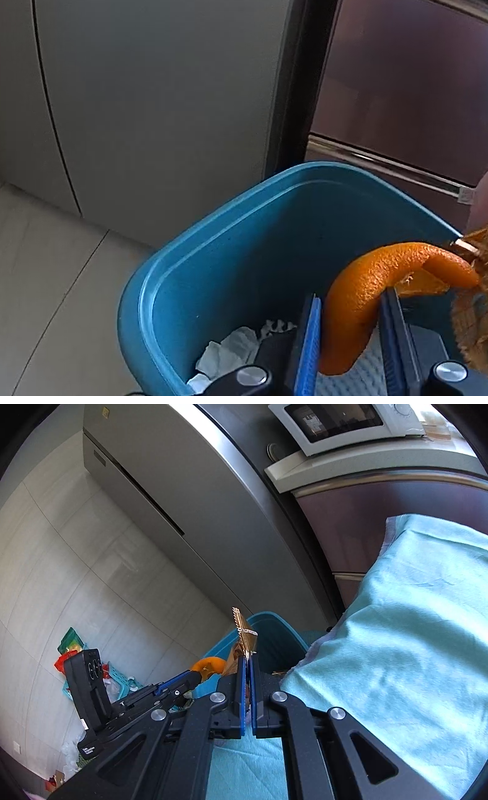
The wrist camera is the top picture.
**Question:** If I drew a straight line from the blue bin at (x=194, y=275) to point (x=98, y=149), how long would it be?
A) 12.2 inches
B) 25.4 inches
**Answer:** B

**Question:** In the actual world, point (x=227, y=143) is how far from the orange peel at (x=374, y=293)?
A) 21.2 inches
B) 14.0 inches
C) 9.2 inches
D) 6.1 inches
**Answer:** A

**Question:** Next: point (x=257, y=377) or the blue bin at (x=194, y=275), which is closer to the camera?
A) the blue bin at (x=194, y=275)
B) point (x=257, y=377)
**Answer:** B

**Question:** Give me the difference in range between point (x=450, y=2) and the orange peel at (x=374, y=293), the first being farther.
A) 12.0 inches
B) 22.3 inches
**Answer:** A

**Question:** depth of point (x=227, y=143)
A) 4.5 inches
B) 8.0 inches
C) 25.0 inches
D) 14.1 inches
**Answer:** C

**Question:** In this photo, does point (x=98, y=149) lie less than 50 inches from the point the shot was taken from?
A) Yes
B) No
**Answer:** A

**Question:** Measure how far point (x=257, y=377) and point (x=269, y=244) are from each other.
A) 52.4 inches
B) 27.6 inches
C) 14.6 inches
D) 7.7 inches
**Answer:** D

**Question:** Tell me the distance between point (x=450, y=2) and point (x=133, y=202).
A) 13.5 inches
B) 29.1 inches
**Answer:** B

